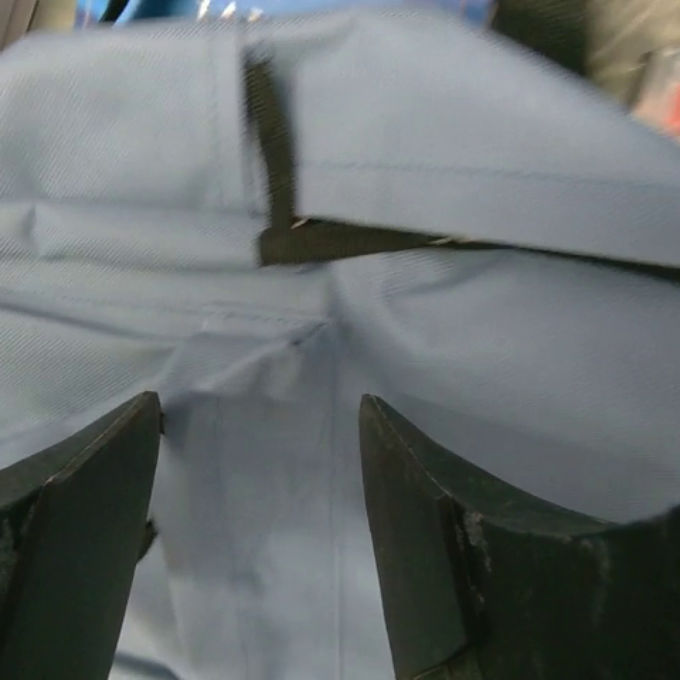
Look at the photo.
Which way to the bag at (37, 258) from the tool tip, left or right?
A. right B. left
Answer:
B.
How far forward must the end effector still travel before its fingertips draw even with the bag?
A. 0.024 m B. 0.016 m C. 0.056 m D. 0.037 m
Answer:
C.
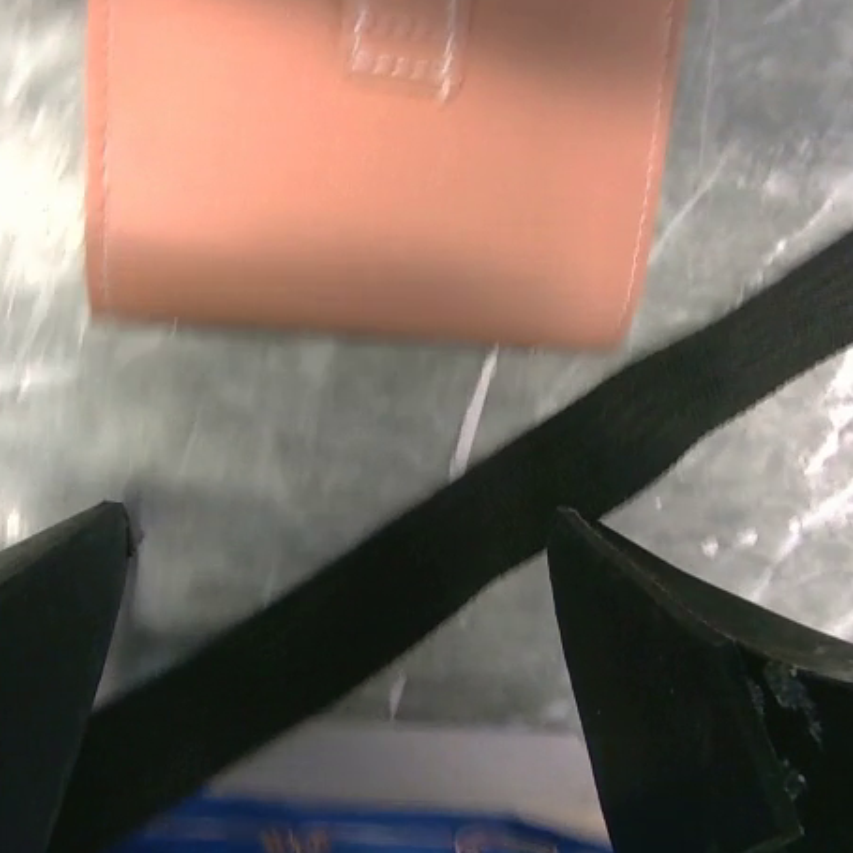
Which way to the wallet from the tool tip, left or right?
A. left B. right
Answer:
B.
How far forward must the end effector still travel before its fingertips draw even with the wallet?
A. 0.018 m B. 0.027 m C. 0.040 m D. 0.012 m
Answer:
C.
